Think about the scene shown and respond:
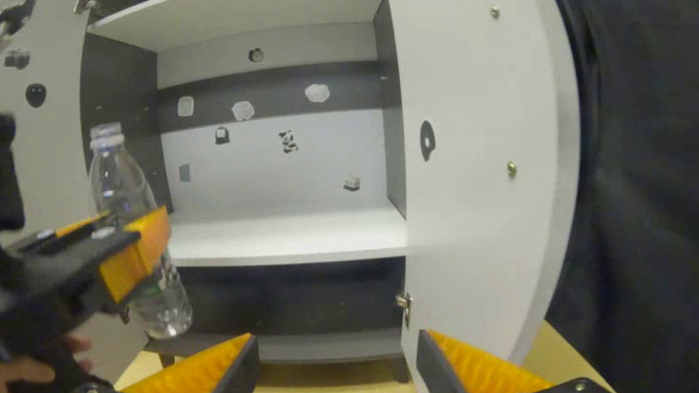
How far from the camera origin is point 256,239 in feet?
1.44

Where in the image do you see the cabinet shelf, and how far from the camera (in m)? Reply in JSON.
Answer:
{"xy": [294, 236], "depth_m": 0.450}

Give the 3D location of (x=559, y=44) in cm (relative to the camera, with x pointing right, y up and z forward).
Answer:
(9.5, 7.9, 9.5)

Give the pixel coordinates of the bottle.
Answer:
(122, 182)

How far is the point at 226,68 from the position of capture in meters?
0.60

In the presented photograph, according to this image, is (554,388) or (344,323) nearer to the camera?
(554,388)

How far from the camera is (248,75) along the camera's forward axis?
1.992ft

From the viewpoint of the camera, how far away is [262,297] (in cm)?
61.3

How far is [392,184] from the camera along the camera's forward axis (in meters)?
0.60

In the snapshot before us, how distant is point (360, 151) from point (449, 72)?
0.45 meters

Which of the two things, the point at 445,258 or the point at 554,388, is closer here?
the point at 554,388

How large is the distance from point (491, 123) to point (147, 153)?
0.65 meters

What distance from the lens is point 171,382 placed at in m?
0.08

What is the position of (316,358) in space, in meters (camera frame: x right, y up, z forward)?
(-0.051, -0.300, 0.435)

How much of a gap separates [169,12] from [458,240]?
0.59 meters

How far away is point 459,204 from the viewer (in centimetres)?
22.8

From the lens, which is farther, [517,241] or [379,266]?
[379,266]

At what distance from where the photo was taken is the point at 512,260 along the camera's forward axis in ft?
0.50

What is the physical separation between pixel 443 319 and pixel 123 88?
691 mm
